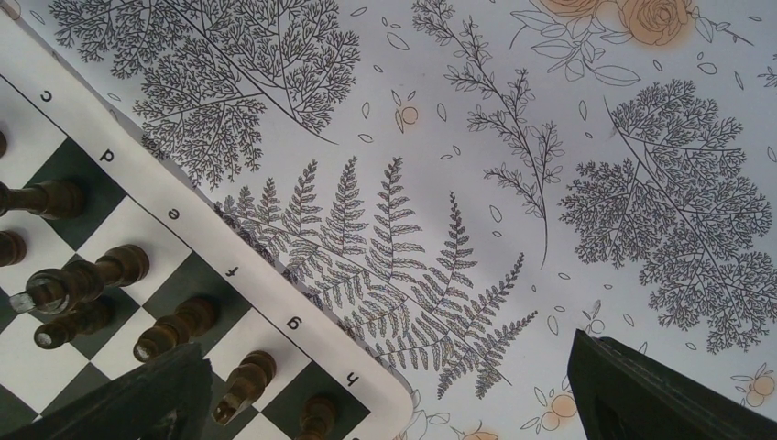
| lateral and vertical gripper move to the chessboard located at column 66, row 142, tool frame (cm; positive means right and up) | [-14.9, 3.0] |
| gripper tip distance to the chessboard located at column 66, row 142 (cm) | 18.0 |
